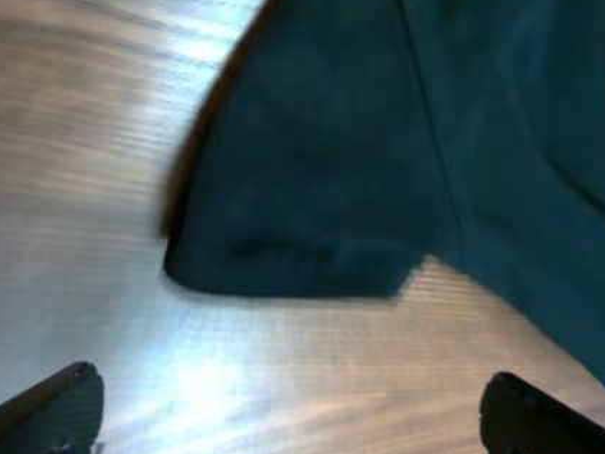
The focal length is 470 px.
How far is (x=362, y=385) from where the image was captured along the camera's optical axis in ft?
0.794

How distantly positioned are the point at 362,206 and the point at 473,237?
65 millimetres

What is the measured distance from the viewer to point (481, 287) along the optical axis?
247 mm

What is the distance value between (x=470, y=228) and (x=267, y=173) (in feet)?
0.350

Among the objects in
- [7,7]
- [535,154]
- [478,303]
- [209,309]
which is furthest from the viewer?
[478,303]

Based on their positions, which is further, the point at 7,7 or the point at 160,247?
the point at 160,247

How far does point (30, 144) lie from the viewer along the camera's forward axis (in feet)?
0.517

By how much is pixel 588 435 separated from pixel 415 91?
0.154 m

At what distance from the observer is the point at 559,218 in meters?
0.241

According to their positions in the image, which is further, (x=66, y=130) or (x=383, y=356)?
(x=383, y=356)

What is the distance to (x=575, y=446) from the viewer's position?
6.6cm

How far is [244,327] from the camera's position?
0.683ft

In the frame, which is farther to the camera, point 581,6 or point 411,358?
point 411,358

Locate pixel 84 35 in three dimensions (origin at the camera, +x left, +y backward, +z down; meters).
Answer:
(0.072, -0.152, -0.063)

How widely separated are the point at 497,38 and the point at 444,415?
0.663 feet

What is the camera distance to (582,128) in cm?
22.5

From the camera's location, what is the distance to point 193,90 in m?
0.169

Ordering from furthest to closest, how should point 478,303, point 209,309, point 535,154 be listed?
point 478,303 → point 535,154 → point 209,309

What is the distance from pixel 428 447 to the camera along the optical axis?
274 mm

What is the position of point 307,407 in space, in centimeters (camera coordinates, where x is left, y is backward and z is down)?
(-0.2, -23.4, 9.0)

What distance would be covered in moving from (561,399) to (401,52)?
249 millimetres

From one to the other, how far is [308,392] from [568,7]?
8.34 inches

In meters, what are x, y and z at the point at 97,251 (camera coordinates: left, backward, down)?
(0.078, -0.176, 0.009)
